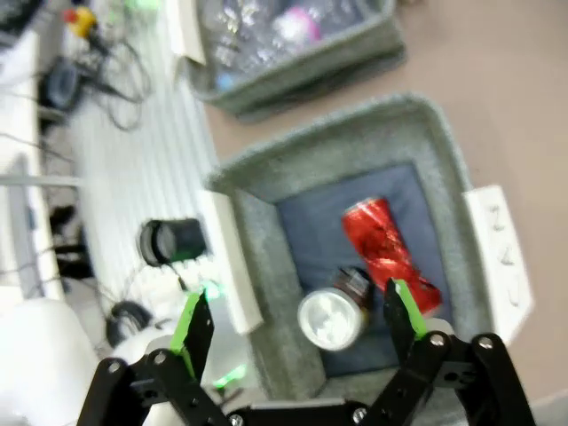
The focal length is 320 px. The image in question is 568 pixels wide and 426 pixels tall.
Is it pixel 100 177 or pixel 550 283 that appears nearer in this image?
pixel 550 283

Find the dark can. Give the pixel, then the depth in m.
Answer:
(333, 314), 0.258 m

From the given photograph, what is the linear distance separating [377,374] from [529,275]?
8.10 inches

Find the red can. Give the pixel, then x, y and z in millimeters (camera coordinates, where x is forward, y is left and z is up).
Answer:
(390,253), at (285, -98, -32)

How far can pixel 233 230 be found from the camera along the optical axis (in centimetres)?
31.3

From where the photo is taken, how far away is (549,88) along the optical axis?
258 millimetres

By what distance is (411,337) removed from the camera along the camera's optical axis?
4.00 inches

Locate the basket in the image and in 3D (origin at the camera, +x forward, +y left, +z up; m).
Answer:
[355, 133], at (0.300, -0.069, 0.082)

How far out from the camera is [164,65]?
0.600 metres

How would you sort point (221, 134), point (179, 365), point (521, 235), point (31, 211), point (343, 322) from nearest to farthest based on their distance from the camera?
point (179, 365)
point (343, 322)
point (521, 235)
point (221, 134)
point (31, 211)

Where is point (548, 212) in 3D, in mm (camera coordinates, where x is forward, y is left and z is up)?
(269, -288, 7)

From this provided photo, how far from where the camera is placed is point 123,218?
2.156ft

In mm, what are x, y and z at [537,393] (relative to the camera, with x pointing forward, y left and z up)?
(266, -314, -217)

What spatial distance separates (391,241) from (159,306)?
0.527m

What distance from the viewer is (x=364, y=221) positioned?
29.0cm

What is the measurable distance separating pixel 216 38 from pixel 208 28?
0.073 feet

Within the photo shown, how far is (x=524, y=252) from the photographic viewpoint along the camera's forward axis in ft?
0.923

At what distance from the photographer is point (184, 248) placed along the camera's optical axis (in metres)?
0.538

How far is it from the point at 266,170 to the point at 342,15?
0.215m

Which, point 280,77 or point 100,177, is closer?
point 280,77
